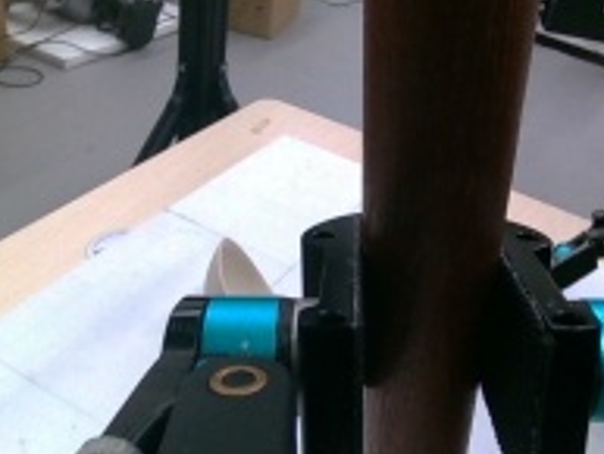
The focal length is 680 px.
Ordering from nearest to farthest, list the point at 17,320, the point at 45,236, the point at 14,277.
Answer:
the point at 17,320
the point at 14,277
the point at 45,236

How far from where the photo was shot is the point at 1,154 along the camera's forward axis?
1819 millimetres

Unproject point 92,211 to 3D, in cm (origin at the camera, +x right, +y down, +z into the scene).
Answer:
(-18.5, -1.4, 62.2)

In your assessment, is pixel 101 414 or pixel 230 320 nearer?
pixel 230 320

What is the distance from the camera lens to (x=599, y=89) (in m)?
2.763

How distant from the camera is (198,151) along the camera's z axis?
732mm

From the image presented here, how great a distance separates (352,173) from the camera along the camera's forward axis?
702 mm

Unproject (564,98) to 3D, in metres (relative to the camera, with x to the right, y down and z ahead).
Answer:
(1.043, -0.508, 2.626)

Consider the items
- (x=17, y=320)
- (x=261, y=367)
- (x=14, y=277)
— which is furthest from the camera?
(x=14, y=277)

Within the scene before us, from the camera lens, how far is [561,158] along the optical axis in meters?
2.203

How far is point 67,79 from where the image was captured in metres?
2.205

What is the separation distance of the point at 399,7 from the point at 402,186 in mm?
21

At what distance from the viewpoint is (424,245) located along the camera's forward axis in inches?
3.33

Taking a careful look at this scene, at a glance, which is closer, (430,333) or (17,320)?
(430,333)

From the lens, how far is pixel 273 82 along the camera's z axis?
2402mm

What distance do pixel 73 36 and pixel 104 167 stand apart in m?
0.797

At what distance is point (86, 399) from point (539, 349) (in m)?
0.405

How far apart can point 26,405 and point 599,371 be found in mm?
414

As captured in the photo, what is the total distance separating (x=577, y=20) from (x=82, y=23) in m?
2.115

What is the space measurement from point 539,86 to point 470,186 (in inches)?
111.56

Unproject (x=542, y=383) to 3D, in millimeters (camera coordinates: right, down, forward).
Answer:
(28, 18, 76)

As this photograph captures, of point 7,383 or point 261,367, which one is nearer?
point 261,367

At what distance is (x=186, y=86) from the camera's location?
1.569 meters
